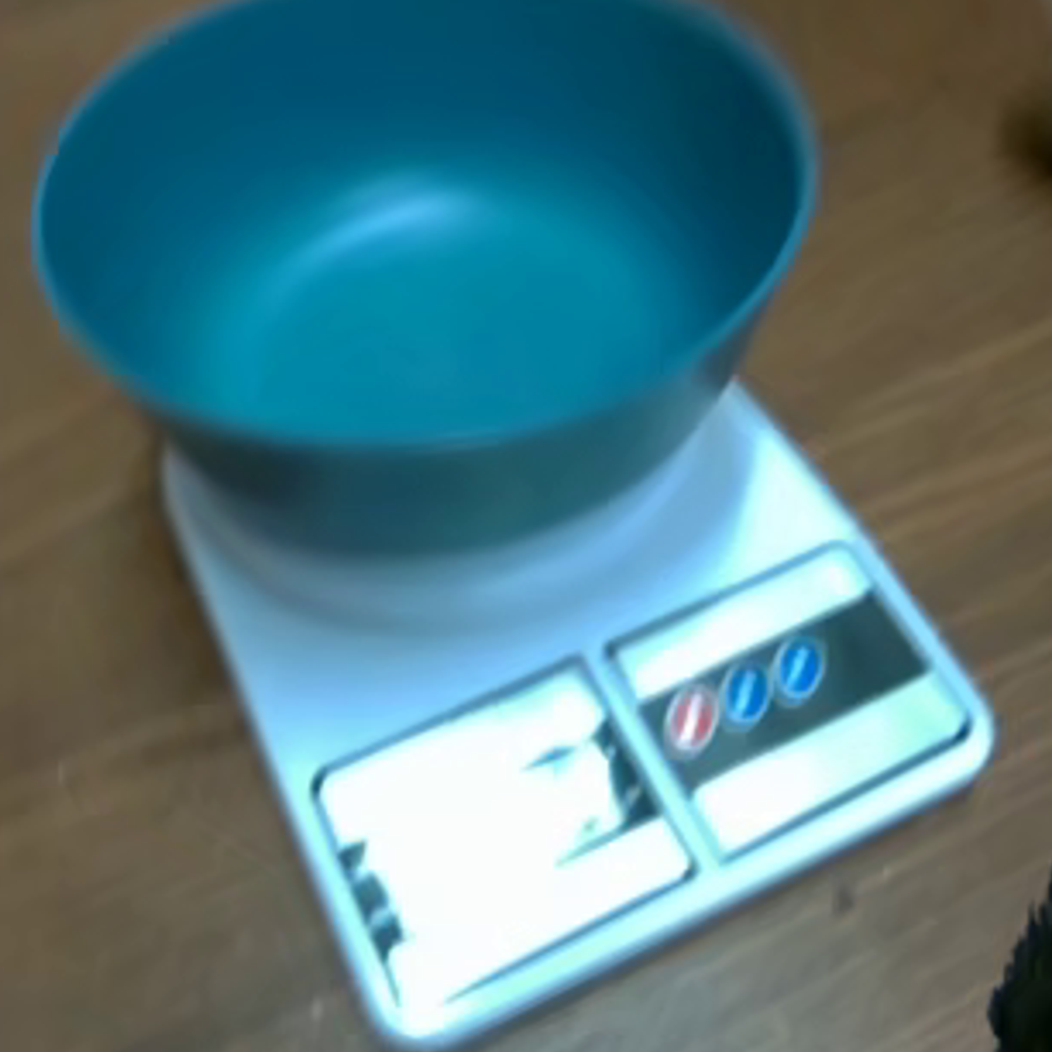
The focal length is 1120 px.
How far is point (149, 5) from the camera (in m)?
0.488
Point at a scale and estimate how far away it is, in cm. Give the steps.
Location: (610, 713)
Edge pixels: (272, 769), (853, 520)
Span in the image = sqrt((853 - 272)^2 + (769 - 520)^2) = 632 px
True span: about 15.3 cm
Distance = focal length * true span / span in the image = 1120 * 15.3 / 632 = 27.1 cm
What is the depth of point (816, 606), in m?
0.269
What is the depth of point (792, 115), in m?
0.241
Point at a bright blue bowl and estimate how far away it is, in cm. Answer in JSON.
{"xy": [424, 207], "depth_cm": 32.1}
